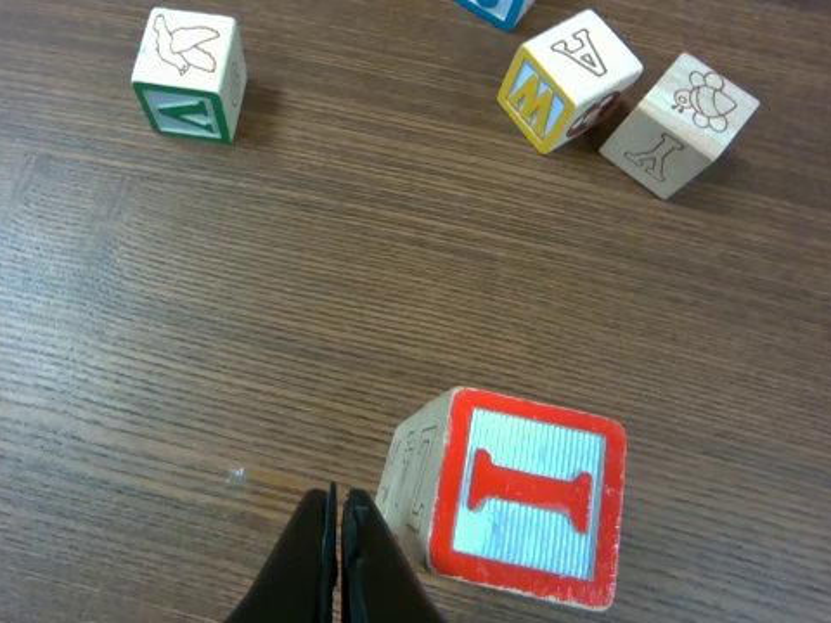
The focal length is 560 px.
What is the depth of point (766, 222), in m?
0.206
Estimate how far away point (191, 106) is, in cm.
18.9
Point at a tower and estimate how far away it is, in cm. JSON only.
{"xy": [523, 499], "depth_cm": 8.9}
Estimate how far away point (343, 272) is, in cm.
19.6
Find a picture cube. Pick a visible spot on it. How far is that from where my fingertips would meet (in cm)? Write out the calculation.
Where the fingertips would meet: pixel (336, 516), depth ~ 9.5 cm
Picture cube: pixel (681, 123), depth ~ 18.1 cm
Ahead = object depth - fingertip depth = 18.1 - 9.5 = 8.6 cm
Right of the fingertips ~ 11.2 cm
Down from the fingertips ~ -9.5 cm
Straight-line distance = sqrt(ahead**2 + right**2 + down**2) = sqrt(8.6**2 + 11.2**2 + (-9.5)**2) = 17.0 cm
